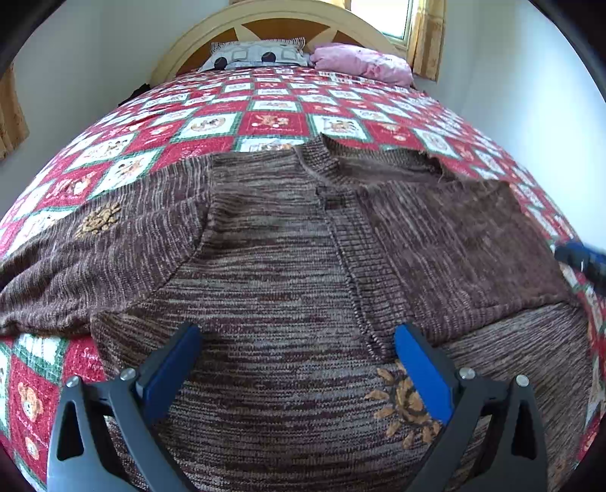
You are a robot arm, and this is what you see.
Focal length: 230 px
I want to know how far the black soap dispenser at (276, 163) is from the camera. Black soap dispenser not found.
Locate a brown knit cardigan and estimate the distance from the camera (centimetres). (287, 246), 14 centimeters
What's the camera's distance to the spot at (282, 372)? 10 centimeters.
